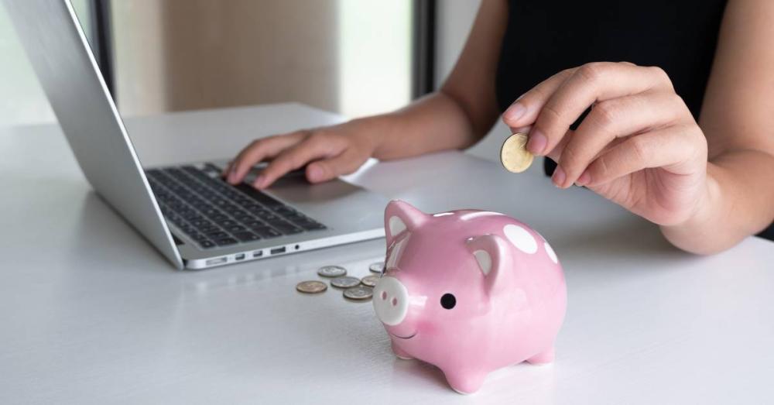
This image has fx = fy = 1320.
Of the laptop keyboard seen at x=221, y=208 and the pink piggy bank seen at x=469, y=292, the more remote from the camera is the laptop keyboard.
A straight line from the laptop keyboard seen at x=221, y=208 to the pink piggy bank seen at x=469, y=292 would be 40.6 centimetres long.
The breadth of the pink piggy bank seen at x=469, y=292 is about 11.2 centimetres.
